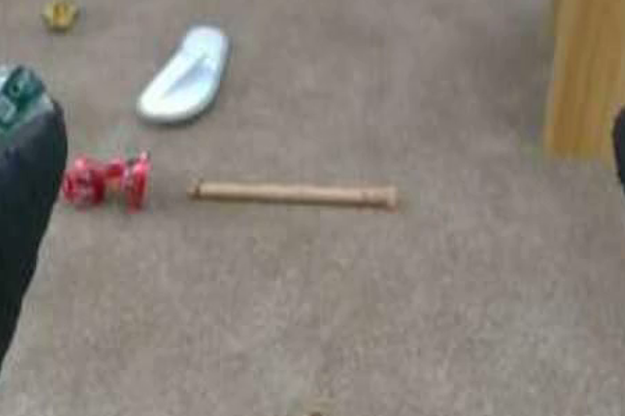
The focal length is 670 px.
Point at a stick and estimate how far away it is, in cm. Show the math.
Location: (382, 196)
Edges: (189, 190), (397, 198)
Size in the image = sqrt((397 - 189)^2 + (198 - 190)^2) = 208 px
Real size: about 26.4 cm
Distance = focal length * real size / size in the image = 670 * 26.4 / 208 = 85.0 cm
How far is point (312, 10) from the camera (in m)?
1.279
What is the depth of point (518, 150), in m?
0.936
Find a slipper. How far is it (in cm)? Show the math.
Location: (183, 89)
Edges: (167, 63), (213, 98)
Size in the image = sqrt((213 - 167)^2 + (98 - 63)^2) = 58 px
Real size: about 8.9 cm
Distance = focal length * real size / size in the image = 670 * 8.9 / 58 = 102.8 cm
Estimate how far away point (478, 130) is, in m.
0.972
